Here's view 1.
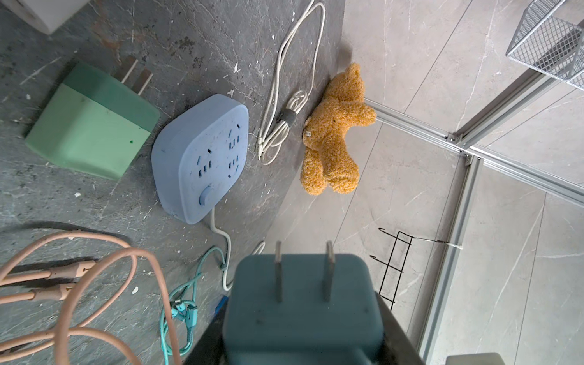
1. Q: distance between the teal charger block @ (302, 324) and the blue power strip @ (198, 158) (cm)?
16.8 cm or so.
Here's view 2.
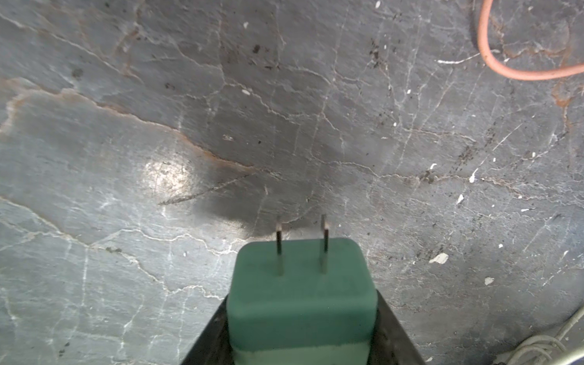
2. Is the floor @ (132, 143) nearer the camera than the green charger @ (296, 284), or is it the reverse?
The green charger is closer.
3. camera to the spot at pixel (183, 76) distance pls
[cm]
Estimated at 9.6 cm.
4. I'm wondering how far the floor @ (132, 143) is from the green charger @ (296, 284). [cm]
7.9 cm or so.
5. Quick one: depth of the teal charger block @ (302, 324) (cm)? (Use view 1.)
Looks like 7.1 cm.
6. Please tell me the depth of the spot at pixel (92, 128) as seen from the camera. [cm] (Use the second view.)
Estimated at 9.8 cm.
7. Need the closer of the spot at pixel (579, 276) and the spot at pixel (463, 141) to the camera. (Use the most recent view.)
That would be the spot at pixel (463, 141).
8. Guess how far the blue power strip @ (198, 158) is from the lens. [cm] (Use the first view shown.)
The depth is 21.0 cm.
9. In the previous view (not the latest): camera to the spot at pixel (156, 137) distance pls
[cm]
Its depth is about 20.2 cm.
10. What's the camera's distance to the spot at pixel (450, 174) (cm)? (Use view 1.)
The depth is 76.4 cm.
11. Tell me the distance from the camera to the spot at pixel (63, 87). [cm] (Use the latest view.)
That's 9.1 cm.
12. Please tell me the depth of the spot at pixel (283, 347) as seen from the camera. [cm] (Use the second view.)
Estimated at 7.6 cm.
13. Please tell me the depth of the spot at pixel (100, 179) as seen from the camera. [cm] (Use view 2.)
The depth is 10.6 cm.
